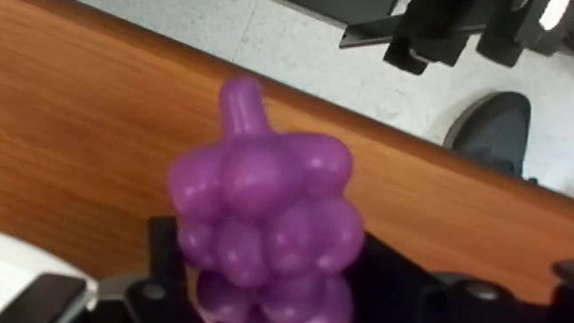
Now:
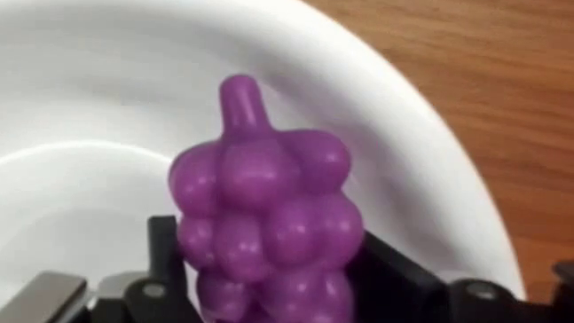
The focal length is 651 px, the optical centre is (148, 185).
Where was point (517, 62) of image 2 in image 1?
hidden
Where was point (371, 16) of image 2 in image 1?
hidden
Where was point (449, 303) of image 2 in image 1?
on the gripper
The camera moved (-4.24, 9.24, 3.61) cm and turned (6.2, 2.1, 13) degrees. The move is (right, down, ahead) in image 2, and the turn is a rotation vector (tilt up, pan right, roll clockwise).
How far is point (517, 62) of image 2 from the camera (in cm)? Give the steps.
Same point in image 1: hidden, so can't triangulate
Estimated depth ≈ 22.5 cm
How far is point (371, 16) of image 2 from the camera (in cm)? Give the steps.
Same point in image 1: hidden, so can't triangulate
Estimated depth ≈ 22.2 cm
